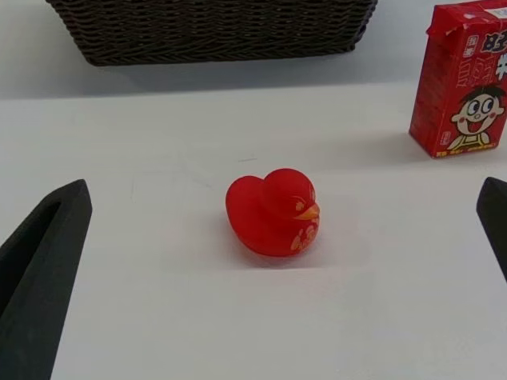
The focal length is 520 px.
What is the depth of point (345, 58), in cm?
43.2
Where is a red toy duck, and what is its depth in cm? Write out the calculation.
Position in the image: (273, 212)
Edges: (230, 224), (318, 206)
Span in pixels = sqrt((318 - 230)**2 + (224 - 206)**2) = 90 px
Real span ~ 4.4 cm
Distance = focal length * real span / span in pixels = 520 * 4.4 / 90 = 25.4 cm
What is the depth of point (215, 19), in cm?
39.3
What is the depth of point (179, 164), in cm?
32.3
